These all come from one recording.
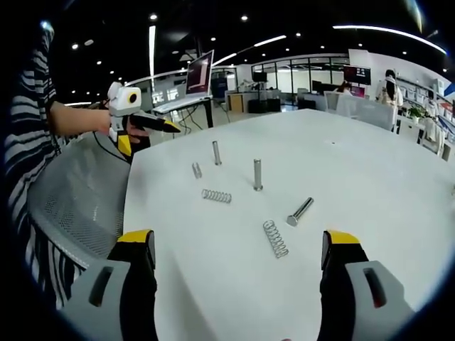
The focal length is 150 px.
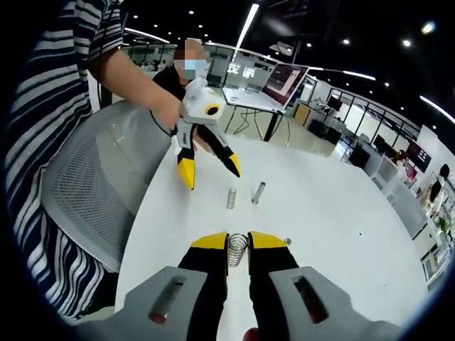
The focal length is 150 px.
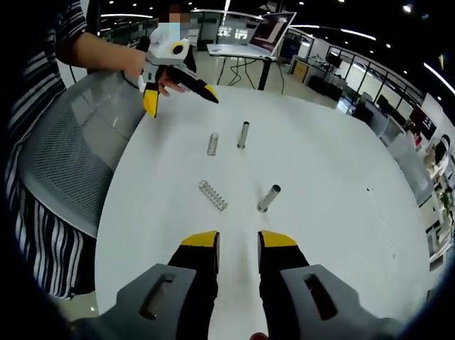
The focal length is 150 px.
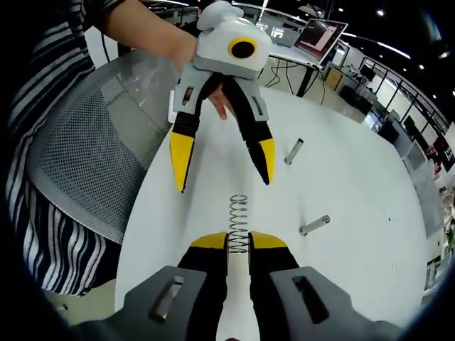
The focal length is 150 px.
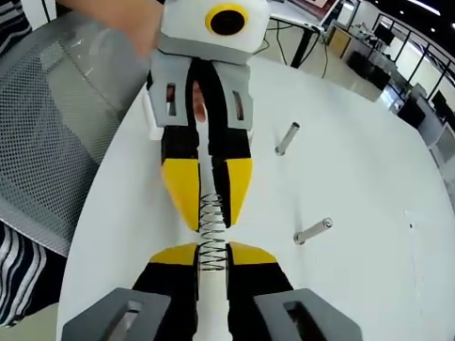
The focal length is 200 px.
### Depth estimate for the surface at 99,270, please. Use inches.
approx. 5.9in

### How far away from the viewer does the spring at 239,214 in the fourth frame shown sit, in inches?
approx. 8.0in

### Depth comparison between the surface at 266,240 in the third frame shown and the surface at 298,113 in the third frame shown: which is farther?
the surface at 298,113 in the third frame shown

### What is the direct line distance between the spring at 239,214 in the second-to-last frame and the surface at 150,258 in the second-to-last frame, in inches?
approx. 5.4in

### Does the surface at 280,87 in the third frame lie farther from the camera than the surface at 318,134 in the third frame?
yes

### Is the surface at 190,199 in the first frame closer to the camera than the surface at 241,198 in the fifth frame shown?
no

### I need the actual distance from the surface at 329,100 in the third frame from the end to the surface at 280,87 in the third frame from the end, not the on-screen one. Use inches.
approx. 71.7in

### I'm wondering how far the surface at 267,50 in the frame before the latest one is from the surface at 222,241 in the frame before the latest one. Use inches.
approx. 6.8in

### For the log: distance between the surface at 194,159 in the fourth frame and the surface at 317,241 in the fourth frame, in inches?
approx. 9.5in

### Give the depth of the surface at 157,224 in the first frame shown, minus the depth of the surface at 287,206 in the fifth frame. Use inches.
-1.5in

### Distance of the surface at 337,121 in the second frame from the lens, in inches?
approx. 161.5in

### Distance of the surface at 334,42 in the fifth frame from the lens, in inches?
approx. 139.9in

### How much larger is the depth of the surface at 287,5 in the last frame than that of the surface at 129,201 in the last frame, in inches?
approx. 14.4in

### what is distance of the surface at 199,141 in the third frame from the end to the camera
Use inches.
approx. 11.5in

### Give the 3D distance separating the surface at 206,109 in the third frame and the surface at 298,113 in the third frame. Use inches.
approx. 12.5in

